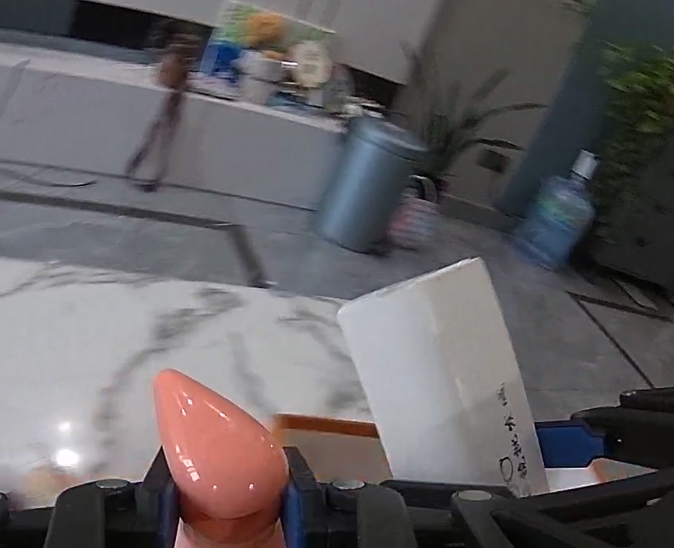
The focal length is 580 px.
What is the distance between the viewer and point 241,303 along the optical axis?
0.638 meters

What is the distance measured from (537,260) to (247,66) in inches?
63.70

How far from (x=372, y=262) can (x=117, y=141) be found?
34.60 inches

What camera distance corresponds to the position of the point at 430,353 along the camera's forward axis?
171 mm

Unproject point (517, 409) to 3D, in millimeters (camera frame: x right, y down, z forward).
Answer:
(66, 46, 197)

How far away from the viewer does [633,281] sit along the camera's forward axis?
3190mm

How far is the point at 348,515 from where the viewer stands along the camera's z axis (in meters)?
0.102

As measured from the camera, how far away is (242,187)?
187.6cm

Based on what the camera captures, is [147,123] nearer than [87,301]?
No

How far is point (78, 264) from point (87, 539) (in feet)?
4.276

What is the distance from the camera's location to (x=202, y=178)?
1.804m

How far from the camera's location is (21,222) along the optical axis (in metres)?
1.299

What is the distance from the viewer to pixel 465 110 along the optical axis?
2.242 meters

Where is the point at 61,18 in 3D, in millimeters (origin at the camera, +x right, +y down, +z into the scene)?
(-841, -844, 1584)

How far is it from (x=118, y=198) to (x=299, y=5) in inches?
35.64

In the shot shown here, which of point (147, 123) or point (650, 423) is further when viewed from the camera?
point (147, 123)

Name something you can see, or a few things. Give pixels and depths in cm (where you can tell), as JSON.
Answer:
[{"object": "grey bin", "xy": [369, 184], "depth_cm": 179.7}, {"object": "white glasses case", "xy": [434, 377]}, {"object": "pink pump bottle", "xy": [222, 447], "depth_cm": 12.4}]

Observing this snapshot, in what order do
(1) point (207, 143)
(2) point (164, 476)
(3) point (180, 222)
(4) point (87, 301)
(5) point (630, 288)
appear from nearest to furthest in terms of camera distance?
(2) point (164, 476) → (4) point (87, 301) → (3) point (180, 222) → (1) point (207, 143) → (5) point (630, 288)
